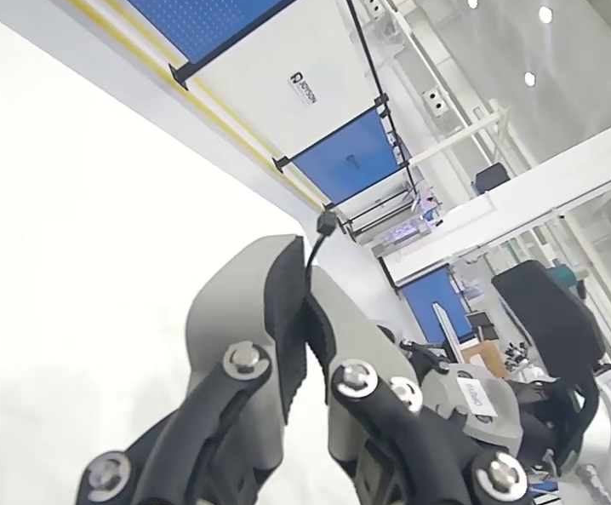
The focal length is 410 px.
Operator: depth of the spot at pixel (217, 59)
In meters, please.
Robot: 2.57
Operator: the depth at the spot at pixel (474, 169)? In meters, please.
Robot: 5.75
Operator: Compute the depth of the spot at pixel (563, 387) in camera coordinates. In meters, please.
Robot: 0.25
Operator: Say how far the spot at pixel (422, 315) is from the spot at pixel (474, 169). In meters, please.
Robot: 2.19
